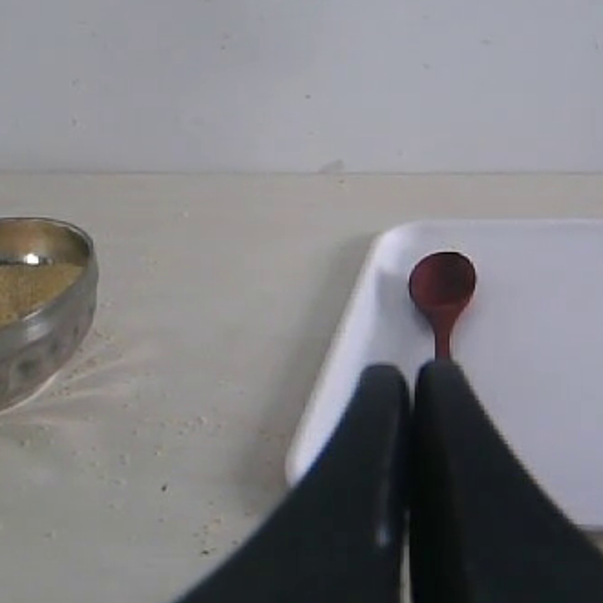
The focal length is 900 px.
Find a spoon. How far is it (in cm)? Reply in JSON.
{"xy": [443, 280], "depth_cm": 54.0}
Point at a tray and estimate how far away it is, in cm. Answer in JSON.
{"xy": [592, 379], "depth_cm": 46.6}
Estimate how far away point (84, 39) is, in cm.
70.8
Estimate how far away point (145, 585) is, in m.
0.371
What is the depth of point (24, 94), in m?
0.744
